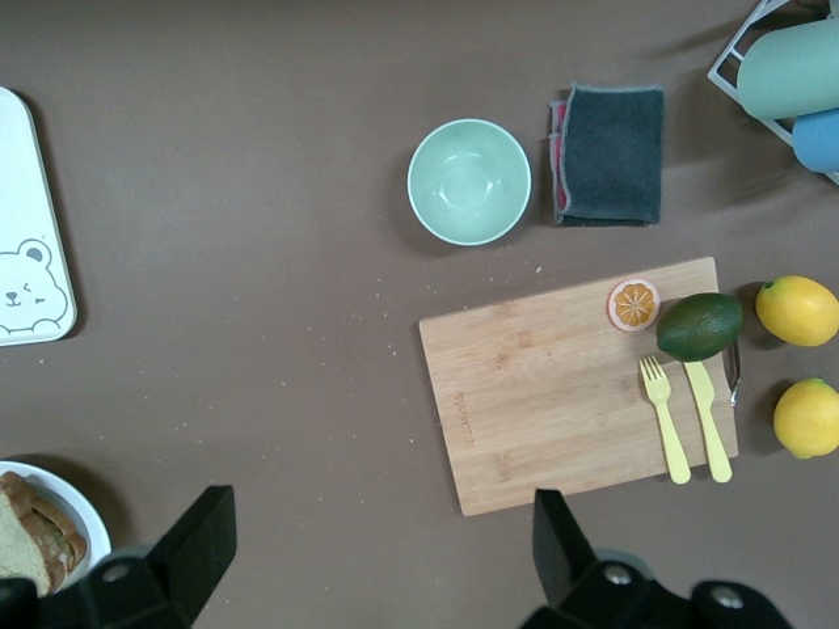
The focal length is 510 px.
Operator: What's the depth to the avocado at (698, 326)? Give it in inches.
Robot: It's about 19.6 in away.
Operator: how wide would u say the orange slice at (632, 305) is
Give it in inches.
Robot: roughly 2.3 in
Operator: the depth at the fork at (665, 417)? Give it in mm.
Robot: 570 mm.
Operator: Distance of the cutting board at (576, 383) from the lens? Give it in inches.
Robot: Close to 22.3 in.
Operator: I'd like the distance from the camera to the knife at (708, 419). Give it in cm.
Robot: That's 57.1 cm.
